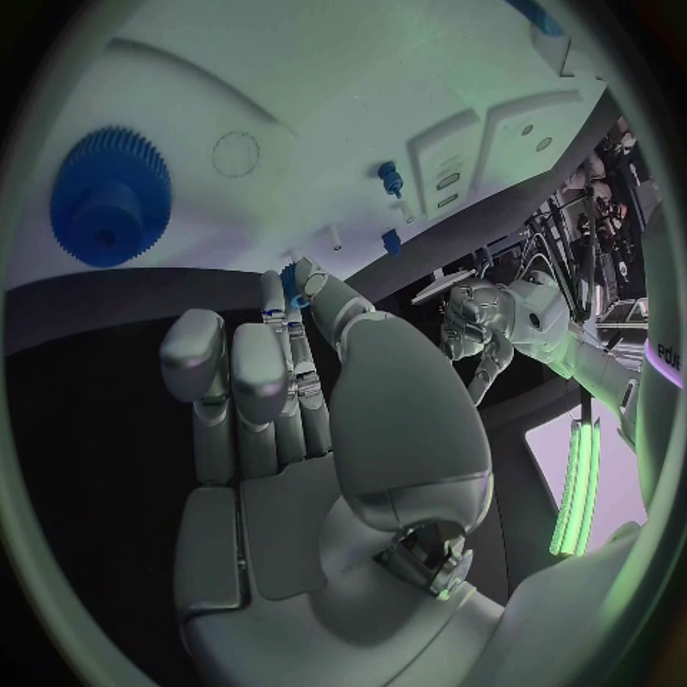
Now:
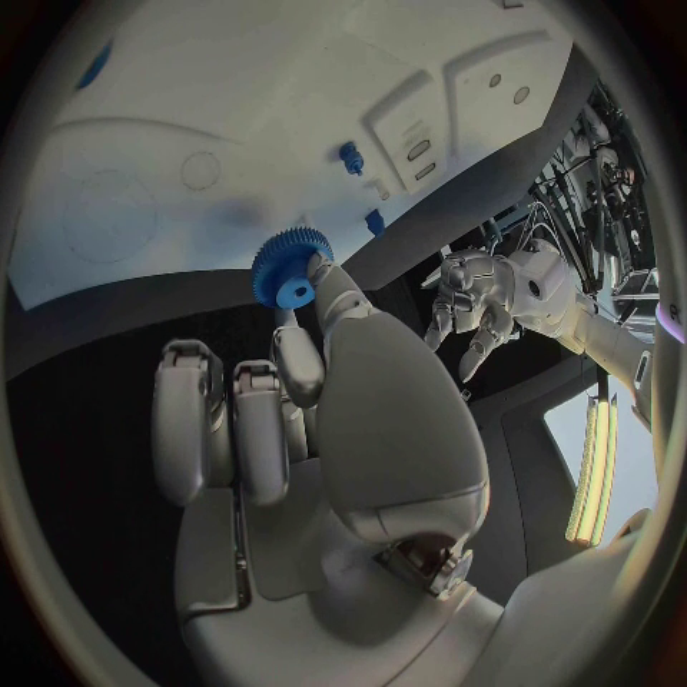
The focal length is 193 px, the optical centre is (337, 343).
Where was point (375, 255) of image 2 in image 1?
[380, 271]
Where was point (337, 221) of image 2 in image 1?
[356, 236]
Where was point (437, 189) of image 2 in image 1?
[450, 216]
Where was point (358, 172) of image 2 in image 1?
[397, 194]
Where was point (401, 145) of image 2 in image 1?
[435, 174]
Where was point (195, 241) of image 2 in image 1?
[211, 235]
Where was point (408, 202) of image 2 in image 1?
[423, 226]
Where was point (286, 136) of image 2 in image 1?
[336, 141]
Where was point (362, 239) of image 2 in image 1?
[375, 255]
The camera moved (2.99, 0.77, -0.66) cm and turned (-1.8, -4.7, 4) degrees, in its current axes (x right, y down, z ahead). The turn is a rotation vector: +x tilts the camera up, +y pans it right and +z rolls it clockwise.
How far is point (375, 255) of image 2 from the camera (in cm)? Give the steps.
In image 1: (380, 271)
Lens distortion: too large to triangulate
Depth ≈ 37.0 cm
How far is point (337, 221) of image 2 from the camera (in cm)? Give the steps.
In image 1: (356, 236)
Lens distortion: too large to triangulate
Depth ≈ 19.9 cm
